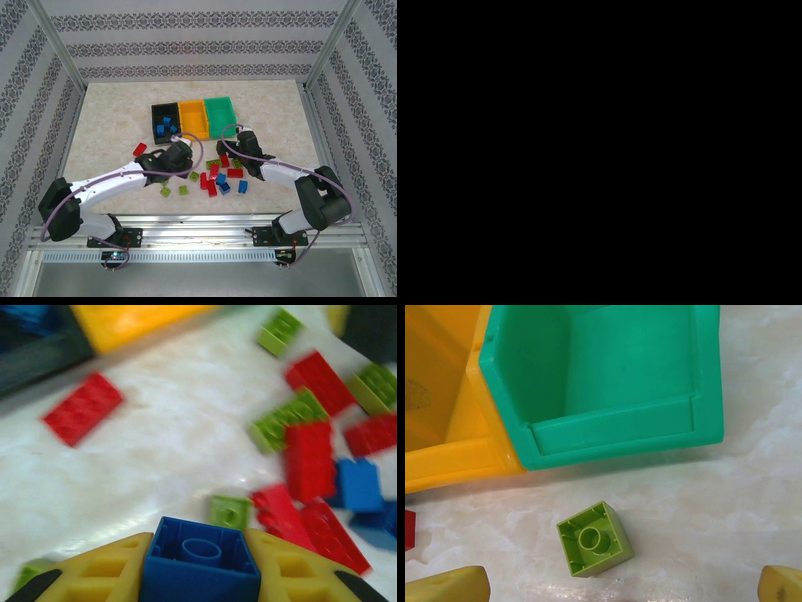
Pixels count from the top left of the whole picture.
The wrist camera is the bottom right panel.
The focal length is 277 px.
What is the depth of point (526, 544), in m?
0.188
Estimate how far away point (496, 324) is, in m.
0.153
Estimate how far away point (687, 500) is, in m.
0.166
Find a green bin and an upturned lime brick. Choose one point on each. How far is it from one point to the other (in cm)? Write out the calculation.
Green bin: at (608, 382), depth ≈ 21.7 cm
Upturned lime brick: at (594, 539), depth ≈ 16.1 cm
Difference in the image plane ≈ 11.1 cm
Depth difference = 21.7 − 16.1 = 5.6 cm
Total distance = √(difference in the image plane² + depth difference²) = √(11.1² + 5.6²) = 12.4 cm
